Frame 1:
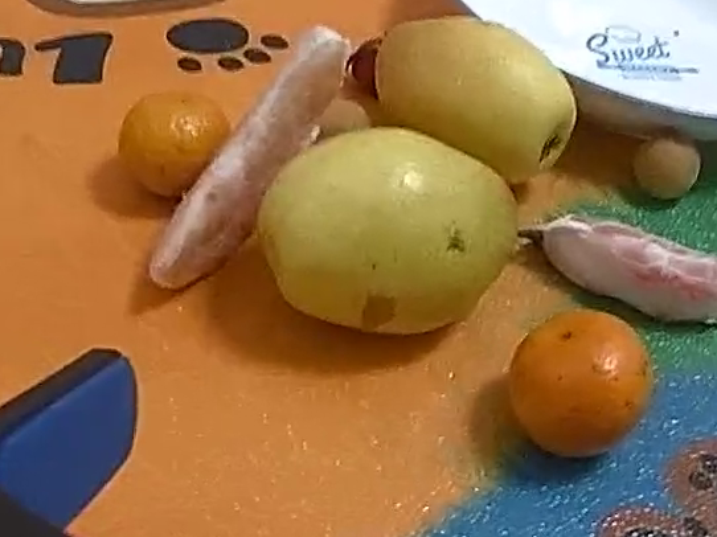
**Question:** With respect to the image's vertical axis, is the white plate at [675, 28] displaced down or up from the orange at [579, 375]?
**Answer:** up

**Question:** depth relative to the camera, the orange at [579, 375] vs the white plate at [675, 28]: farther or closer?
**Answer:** closer

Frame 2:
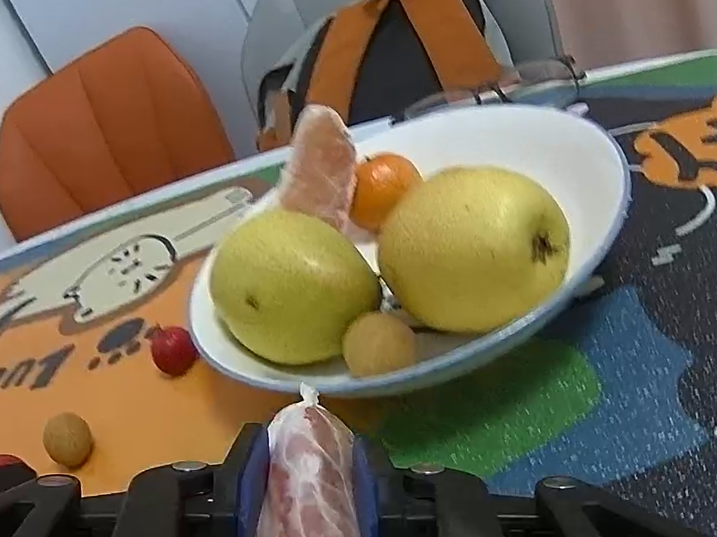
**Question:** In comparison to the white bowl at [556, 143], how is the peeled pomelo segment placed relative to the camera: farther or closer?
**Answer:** closer

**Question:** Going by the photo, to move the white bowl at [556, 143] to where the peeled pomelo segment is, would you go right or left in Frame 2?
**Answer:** left

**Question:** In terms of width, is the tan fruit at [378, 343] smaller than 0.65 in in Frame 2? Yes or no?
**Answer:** No.

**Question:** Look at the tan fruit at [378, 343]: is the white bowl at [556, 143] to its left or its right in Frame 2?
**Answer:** right

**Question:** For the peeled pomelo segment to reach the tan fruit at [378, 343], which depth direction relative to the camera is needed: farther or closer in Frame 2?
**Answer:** farther

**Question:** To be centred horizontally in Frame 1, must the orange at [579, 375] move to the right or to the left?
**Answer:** left

